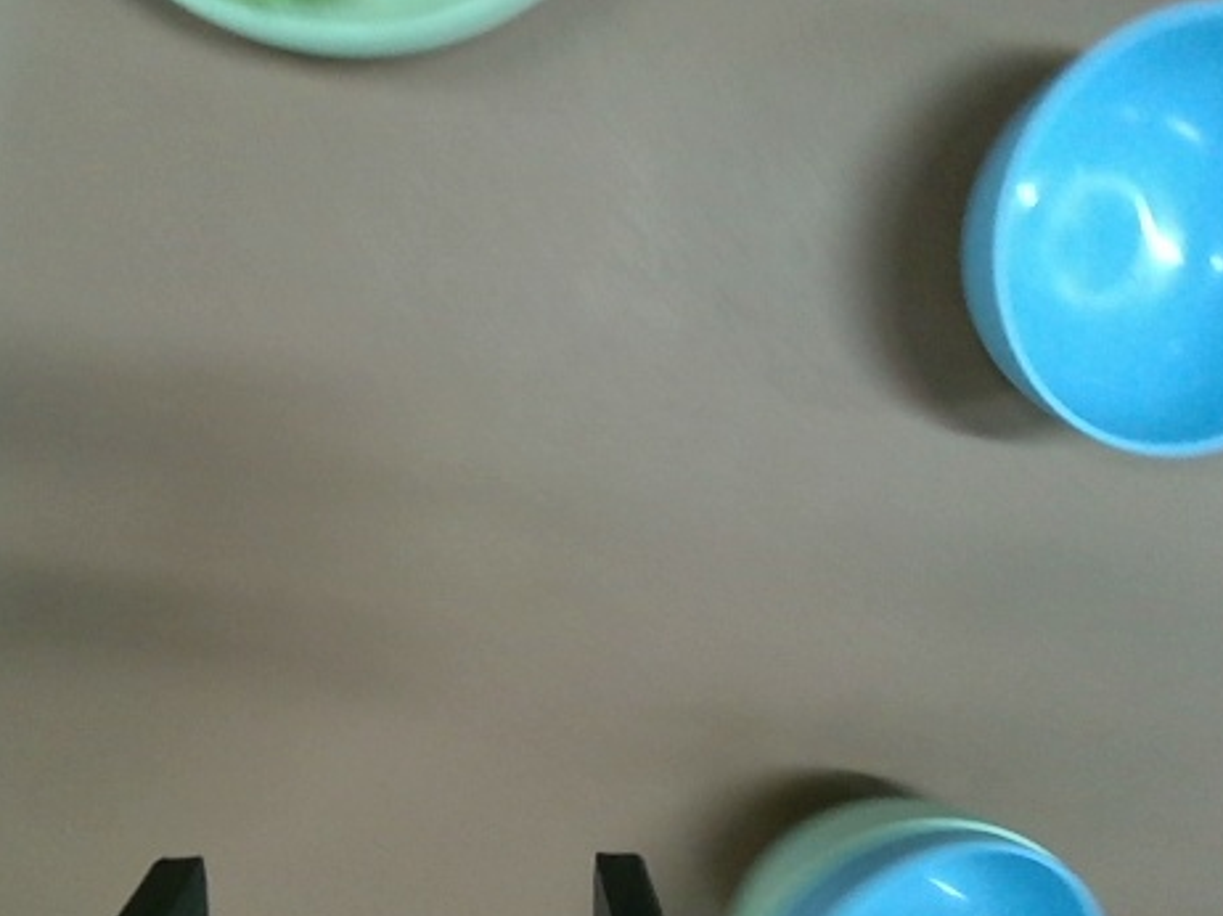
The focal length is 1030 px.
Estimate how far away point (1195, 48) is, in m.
0.320
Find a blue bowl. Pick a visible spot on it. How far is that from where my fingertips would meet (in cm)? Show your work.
Where the fingertips would meet: at (401, 902), depth: about 16.4 cm
Blue bowl: at (1136, 205), depth: about 35.2 cm
Forward = object depth - fingertip depth = 35.2 - 16.4 = 18.8 cm
Right of the fingertips: about 24.3 cm
Down from the fingertips: about -16.9 cm
Total distance = sqrt(forward^2 + right^2 + down^2) = sqrt(18.8^2 + 24.3^2 + (-16.9)^2) = 35.1 cm
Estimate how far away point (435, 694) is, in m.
0.374
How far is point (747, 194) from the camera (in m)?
0.348
